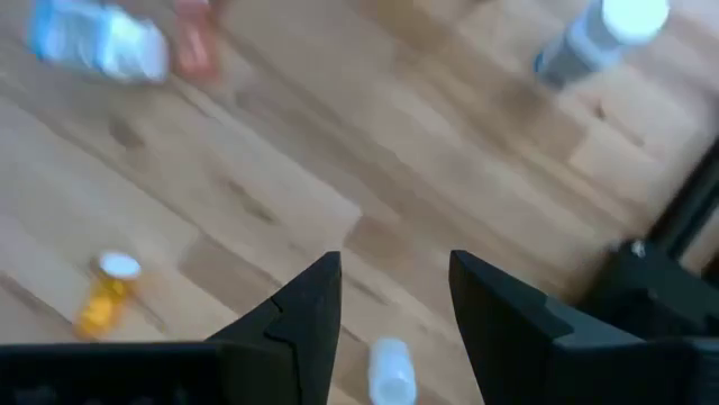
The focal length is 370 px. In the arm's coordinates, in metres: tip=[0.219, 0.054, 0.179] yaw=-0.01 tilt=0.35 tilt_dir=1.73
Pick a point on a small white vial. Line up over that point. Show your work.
Small white vial: pixel (391, 369)
Going straight down, the gripper lands at: (395, 223)
Error right in the picture: about -0.003 m
Error up in the picture: about -0.094 m
Picture right, in the arm's axes = (cos(yaw), sin(yaw)) = (cos(-0.01), sin(-0.01)) = (1.000, -0.010)
Picture up, in the arm's axes = (-sin(yaw), cos(yaw)) = (0.010, 1.000)
Move = error right * picture right + error up * picture up = -0.003 * (1.000, -0.010) + (-0.094) * (0.010, 1.000) = (-0.004, -0.094) m
Target = tip + move = (0.219, 0.054) + (-0.004, -0.094) = (0.215, -0.040) m
Length of the move = sqrt((-0.004)^2 + (-0.094)^2) = 0.094 m
Lined up before the move (within 0.02 m)? 0.094 >= 0.02, so no
